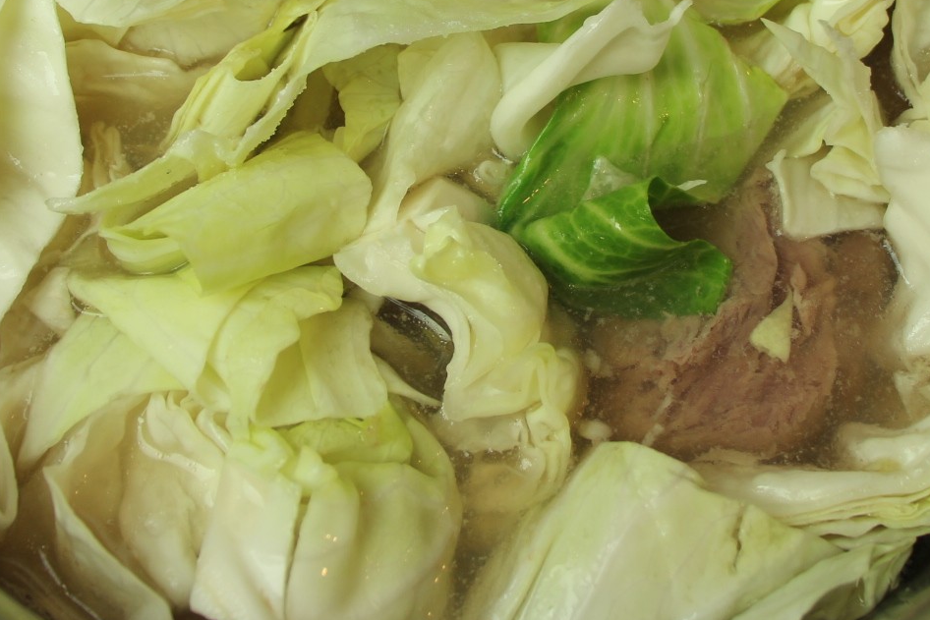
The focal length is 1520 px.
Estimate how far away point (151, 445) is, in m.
0.311
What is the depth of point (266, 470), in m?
0.293
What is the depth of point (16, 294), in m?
0.316
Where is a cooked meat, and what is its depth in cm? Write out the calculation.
Location: (720, 352)
Opposite edges: (614, 435), (878, 235)
Apparent size = √((878 - 614)² + (435 - 235)²) = 331 px
Actual size ≈ 7.2 cm
Depth = focal length · actual size / apparent size = 1520 · 7.2 / 331 = 33.1 cm
